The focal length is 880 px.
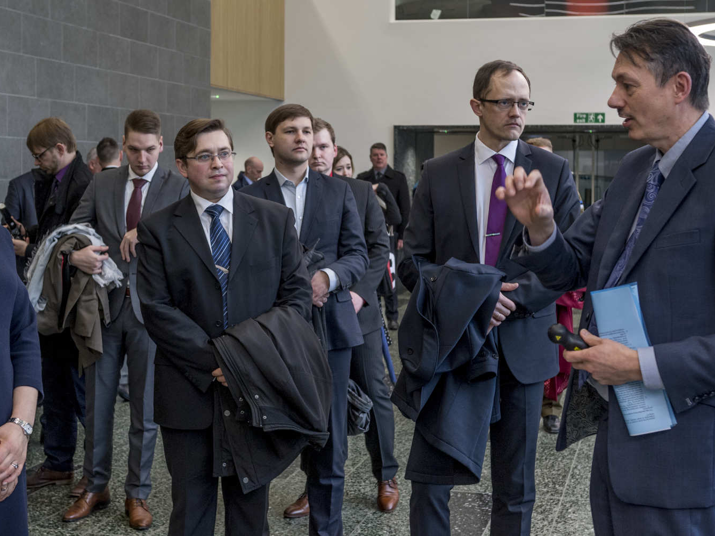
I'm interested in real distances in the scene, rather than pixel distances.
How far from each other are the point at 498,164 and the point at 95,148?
190 inches

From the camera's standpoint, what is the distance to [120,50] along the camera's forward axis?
28.6 ft

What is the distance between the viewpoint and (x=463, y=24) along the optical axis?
13.5m

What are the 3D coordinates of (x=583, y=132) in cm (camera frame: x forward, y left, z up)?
(1361, -342, 206)

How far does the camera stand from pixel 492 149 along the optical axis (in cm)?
313

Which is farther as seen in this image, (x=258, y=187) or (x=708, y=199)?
(x=258, y=187)

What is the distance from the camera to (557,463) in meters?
4.97

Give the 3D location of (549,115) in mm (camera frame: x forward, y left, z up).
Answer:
(13373, -2857, 2282)

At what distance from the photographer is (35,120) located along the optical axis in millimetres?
7336

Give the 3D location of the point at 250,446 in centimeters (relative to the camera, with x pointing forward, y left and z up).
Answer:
(275, 34, -56)

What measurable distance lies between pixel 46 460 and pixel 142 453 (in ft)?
2.92

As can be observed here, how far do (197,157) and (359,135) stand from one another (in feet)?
36.5

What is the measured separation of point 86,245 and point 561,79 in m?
10.5

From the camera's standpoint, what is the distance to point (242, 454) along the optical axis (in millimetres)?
2730

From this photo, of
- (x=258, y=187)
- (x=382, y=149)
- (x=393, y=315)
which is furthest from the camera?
(x=382, y=149)

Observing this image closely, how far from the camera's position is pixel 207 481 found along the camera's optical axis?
2830 millimetres

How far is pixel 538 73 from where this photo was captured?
43.9 feet

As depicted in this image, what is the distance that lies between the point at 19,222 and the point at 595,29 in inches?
402

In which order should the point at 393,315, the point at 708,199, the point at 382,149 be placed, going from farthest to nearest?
the point at 382,149, the point at 393,315, the point at 708,199

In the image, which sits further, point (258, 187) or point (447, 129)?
point (447, 129)

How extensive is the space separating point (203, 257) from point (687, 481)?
1.58 m

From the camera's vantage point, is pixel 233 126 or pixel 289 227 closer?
pixel 289 227

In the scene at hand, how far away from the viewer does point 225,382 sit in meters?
2.70
